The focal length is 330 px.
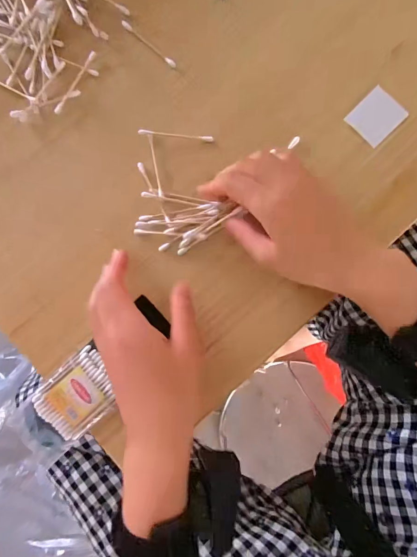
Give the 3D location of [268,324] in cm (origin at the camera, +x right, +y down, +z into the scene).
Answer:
(5.8, 4.5, 32.2)

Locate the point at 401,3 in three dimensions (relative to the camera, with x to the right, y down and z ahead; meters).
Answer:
(0.179, -0.255, 0.316)

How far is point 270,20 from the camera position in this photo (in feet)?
1.047

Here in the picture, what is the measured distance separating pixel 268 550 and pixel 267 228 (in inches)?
12.19

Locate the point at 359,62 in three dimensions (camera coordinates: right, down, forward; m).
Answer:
(0.140, -0.201, 0.314)

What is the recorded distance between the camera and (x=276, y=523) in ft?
1.142

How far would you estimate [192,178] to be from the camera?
1.053 feet

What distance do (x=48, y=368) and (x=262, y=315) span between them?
0.217 metres

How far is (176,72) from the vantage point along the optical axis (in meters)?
0.330

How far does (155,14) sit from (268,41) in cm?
11.4

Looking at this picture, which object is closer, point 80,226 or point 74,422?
point 74,422

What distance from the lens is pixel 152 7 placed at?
1.075ft

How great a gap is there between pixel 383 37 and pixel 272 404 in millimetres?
755

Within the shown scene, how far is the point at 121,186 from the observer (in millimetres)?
338

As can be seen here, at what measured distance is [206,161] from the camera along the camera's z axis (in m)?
0.323

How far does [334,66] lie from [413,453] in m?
0.368

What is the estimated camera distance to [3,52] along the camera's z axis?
33.1cm

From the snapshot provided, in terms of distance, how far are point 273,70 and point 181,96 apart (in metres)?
0.091

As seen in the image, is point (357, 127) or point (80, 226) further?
point (80, 226)

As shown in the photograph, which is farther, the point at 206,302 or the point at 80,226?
the point at 80,226

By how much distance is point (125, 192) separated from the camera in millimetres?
337
